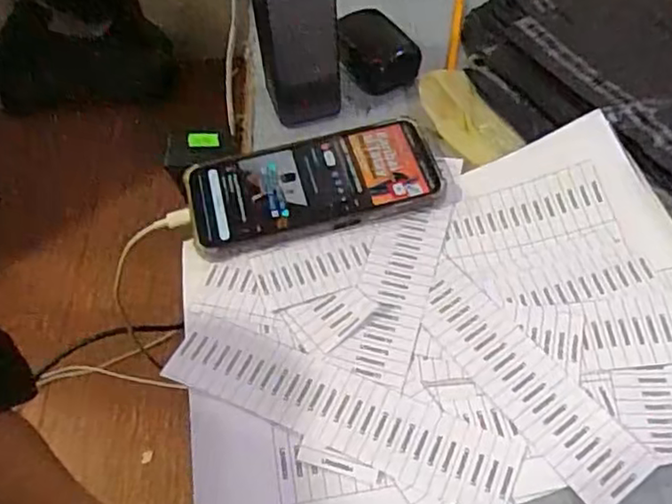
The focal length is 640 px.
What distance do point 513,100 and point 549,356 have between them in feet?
0.696

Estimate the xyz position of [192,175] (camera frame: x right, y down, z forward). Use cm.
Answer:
(-10.4, -5.5, 46.2)

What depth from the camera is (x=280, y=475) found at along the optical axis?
33.9cm

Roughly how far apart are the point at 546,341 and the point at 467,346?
0.153 ft

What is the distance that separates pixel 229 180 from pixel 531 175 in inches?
8.20

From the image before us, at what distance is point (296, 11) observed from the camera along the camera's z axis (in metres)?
0.419

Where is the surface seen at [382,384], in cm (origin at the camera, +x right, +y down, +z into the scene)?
(2.6, 7.6, 36.4)

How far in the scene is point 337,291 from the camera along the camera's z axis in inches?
15.90

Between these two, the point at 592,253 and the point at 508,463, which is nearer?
the point at 508,463

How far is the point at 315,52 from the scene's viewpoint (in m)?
0.455

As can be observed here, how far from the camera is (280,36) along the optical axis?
449 mm

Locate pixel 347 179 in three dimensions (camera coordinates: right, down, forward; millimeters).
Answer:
(8, -51, 446)

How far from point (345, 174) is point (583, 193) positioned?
0.161 meters

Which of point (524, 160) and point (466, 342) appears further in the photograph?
point (524, 160)

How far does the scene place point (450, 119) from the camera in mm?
479

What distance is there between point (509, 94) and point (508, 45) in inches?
1.71

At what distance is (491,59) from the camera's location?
0.505 meters

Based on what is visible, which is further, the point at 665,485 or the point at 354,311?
the point at 354,311

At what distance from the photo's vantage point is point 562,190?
427mm

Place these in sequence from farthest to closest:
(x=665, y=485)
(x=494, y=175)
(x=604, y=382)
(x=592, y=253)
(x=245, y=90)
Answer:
1. (x=245, y=90)
2. (x=494, y=175)
3. (x=592, y=253)
4. (x=604, y=382)
5. (x=665, y=485)

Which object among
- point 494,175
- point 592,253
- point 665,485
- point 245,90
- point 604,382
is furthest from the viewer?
point 245,90

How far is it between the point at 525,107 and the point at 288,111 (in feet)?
0.602

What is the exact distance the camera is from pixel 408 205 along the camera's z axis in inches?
16.99
